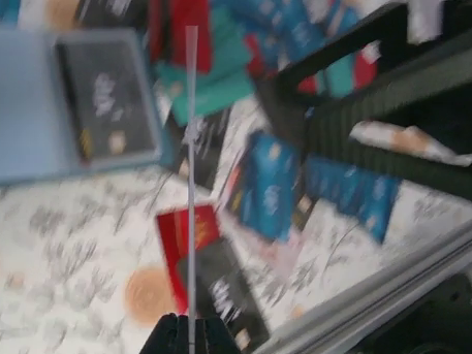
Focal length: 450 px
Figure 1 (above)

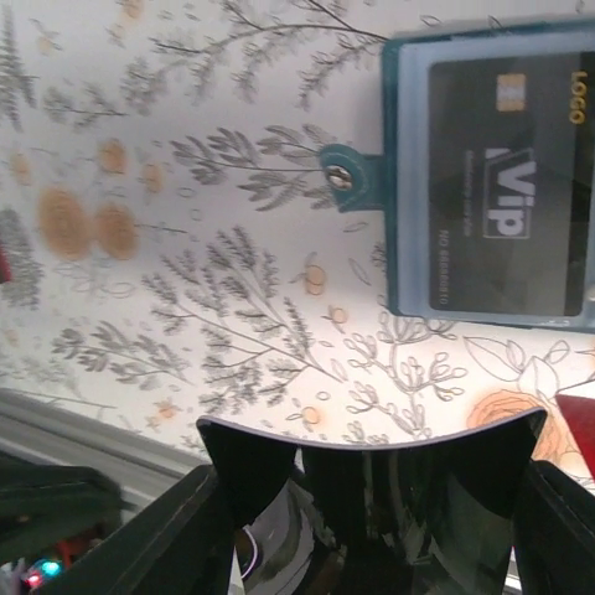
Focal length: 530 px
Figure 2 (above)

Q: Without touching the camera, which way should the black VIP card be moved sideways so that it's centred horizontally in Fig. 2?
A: left
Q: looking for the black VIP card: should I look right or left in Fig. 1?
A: left
